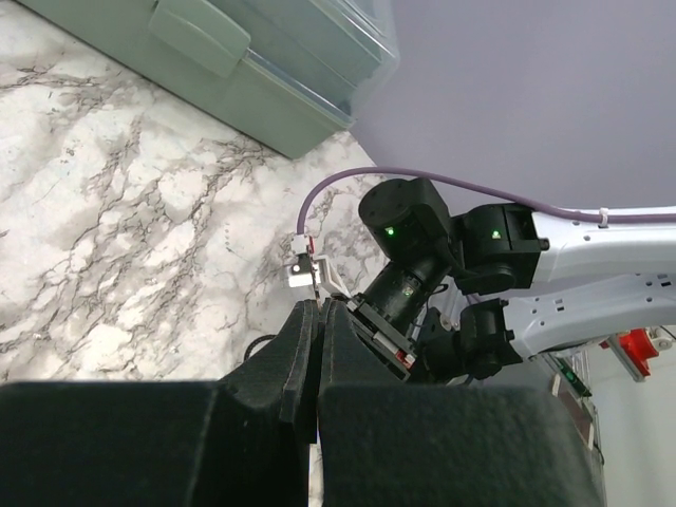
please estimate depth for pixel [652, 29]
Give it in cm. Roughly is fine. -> The distance from the camera to pixel [652, 29] is 55 cm.
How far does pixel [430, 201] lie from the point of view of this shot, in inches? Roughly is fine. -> The depth of pixel [430, 201] is 14 in.
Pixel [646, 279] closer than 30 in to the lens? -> yes
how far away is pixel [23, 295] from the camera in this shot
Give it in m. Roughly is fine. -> The z-distance from the camera to pixel [23, 295] is 0.32 m.
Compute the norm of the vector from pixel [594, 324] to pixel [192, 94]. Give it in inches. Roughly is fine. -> The Euclidean distance from pixel [594, 324] to pixel [192, 94] measures 22 in.
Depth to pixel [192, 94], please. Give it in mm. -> Seen from the camera, pixel [192, 94] lies at a depth of 502 mm.
